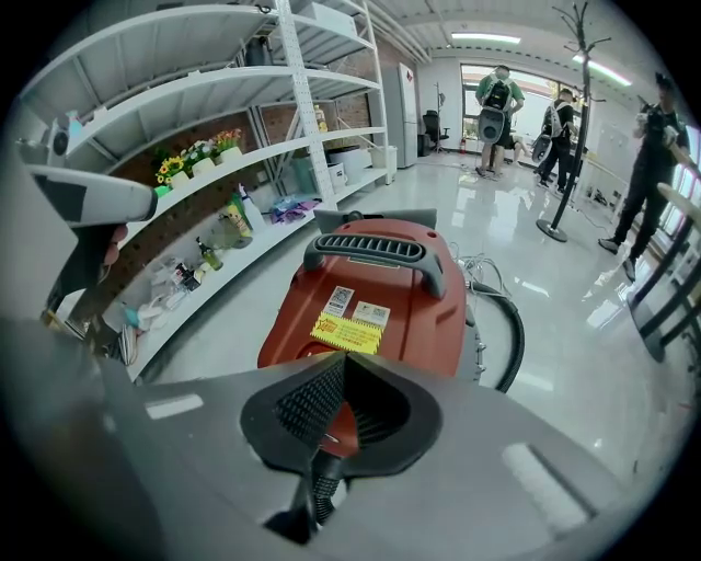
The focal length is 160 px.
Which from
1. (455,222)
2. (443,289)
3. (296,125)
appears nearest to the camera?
(443,289)

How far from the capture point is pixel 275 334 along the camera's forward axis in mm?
143

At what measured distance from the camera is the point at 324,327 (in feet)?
0.452

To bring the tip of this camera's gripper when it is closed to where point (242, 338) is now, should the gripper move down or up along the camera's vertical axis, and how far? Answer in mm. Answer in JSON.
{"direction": "down", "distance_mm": 209}

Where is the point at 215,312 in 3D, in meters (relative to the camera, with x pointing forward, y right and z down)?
(0.730, -0.702, 0.191)

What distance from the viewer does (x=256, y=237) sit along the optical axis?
2.775 ft

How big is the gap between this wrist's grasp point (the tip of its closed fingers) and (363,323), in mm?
37

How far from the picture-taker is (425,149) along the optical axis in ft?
9.466

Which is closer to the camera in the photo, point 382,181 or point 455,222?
point 455,222

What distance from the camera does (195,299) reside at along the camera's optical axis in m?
0.582

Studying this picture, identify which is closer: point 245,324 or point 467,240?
point 245,324

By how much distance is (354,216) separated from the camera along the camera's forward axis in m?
0.271

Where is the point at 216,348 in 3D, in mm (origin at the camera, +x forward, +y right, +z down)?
(591, -588, 323)

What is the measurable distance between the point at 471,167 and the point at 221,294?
3.609 metres

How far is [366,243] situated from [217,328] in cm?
87.3

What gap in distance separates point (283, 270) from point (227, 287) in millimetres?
367

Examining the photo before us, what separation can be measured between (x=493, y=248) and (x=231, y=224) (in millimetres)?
1470

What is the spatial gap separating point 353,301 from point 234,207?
966mm

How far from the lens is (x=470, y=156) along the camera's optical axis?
3041 mm

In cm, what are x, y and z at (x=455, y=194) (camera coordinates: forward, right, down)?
(128.2, 98.9, -76.1)

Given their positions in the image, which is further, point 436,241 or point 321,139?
point 321,139

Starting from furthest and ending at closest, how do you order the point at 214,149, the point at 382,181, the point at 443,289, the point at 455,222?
the point at 382,181, the point at 455,222, the point at 214,149, the point at 443,289

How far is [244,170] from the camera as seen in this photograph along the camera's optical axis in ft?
3.415

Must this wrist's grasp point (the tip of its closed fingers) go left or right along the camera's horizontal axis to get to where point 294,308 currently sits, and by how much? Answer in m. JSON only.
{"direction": "left", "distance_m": 0.046}

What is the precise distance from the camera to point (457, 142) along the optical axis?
124.14 inches

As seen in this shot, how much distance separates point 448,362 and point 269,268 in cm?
95.0

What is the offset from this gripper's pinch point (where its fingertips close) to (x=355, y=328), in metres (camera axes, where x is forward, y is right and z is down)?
(0.027, 0.013, -0.011)
